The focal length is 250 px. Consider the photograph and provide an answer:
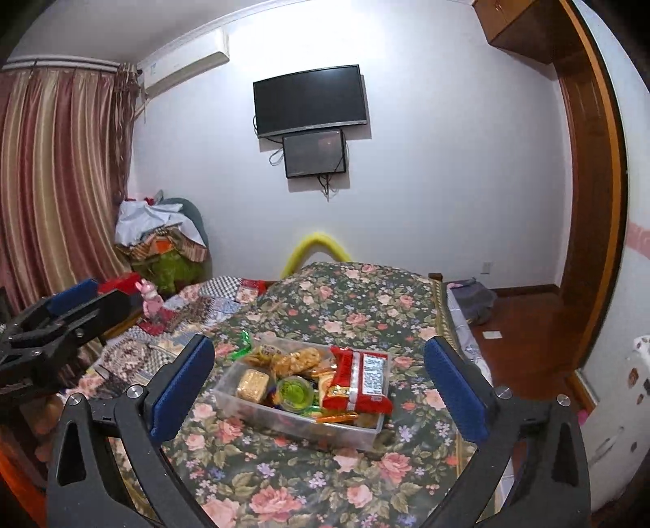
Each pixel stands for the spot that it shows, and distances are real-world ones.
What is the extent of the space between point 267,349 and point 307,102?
153.0cm

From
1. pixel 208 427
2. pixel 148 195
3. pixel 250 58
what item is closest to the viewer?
pixel 208 427

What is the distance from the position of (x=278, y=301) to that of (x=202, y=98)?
1.77 metres

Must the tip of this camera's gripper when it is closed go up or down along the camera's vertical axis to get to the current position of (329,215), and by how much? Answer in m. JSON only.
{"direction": "up", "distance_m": 0.401}

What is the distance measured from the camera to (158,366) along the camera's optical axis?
0.70m

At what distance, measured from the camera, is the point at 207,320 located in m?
1.11

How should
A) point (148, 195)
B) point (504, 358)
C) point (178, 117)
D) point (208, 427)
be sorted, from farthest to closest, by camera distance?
point (148, 195)
point (178, 117)
point (504, 358)
point (208, 427)

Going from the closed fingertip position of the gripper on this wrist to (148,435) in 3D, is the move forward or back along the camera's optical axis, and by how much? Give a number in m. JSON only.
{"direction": "back", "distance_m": 0.082}

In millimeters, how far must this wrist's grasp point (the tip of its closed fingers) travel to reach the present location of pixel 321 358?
313

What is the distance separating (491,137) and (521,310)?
50.55 inches

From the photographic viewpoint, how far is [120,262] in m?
1.49

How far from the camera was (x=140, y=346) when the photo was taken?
79.9cm

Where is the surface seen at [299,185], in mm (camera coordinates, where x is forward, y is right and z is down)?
(1631, -124, -573)

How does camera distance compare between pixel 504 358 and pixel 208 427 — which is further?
pixel 504 358

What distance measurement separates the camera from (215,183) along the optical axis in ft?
5.63

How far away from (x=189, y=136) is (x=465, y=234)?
87.48 inches

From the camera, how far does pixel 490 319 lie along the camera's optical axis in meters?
1.42

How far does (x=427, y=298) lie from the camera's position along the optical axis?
736 mm

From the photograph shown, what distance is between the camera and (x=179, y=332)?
0.92 metres

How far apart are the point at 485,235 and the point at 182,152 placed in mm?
2426

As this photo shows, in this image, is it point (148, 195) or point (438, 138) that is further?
point (148, 195)

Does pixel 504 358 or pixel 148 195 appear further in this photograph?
pixel 148 195

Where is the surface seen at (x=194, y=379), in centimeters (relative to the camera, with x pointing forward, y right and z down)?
(8.6, -5.0, 4.5)

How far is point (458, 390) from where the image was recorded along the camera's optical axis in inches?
3.02

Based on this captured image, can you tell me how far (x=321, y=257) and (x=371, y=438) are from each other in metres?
1.53

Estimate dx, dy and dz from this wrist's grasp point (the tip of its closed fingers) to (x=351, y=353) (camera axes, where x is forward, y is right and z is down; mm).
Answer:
(223, 48, 87)

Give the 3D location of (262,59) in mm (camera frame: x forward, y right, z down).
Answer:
(1305, -399, -1522)
